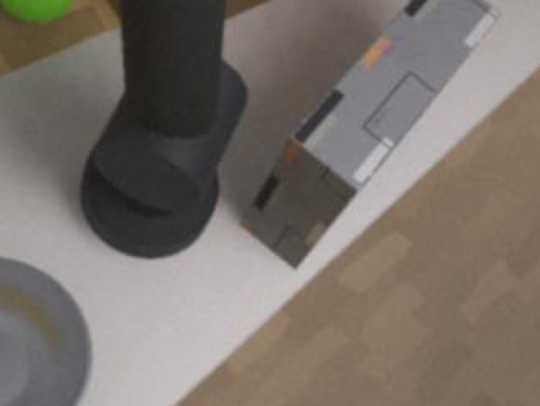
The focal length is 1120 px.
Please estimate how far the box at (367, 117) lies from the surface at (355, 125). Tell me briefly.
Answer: ~1.2 cm
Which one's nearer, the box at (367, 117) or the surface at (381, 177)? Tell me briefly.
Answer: Closer: the box at (367, 117)
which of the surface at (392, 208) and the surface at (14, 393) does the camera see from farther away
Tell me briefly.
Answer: Farther: the surface at (392, 208)
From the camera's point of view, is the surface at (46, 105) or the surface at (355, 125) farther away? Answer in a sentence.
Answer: The surface at (46, 105) is the more distant one.
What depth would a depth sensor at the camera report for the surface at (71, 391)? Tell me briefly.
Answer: 78.8 cm from the camera.
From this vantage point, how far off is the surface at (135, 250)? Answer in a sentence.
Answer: The surface at (135, 250) sits about 84.8 cm away.
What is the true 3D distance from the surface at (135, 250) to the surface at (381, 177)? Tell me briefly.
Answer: roughly 22.6 cm
